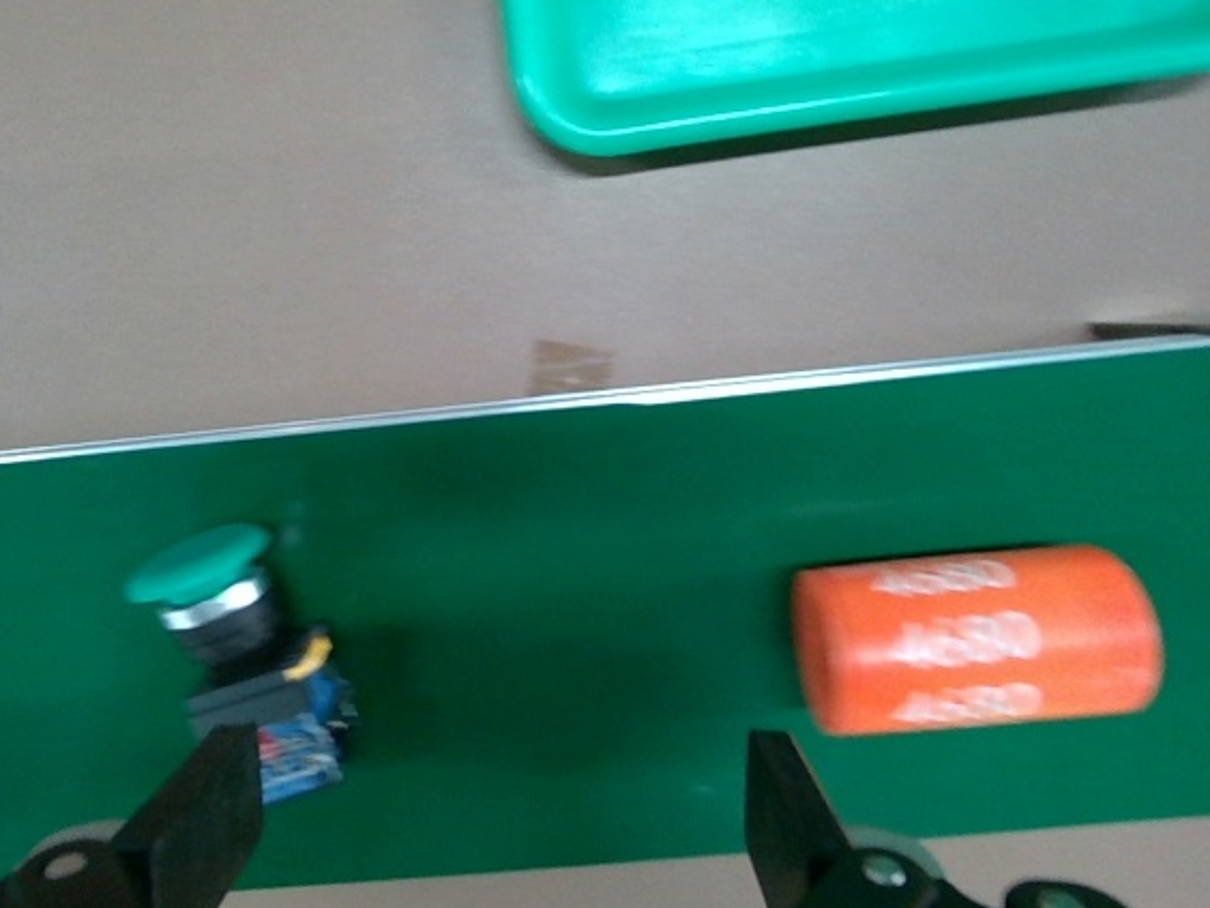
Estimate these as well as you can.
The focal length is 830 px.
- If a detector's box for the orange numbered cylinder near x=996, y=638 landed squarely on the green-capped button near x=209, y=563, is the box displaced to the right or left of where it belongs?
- Left
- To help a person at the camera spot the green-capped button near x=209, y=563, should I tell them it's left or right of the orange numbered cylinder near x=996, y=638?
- Left
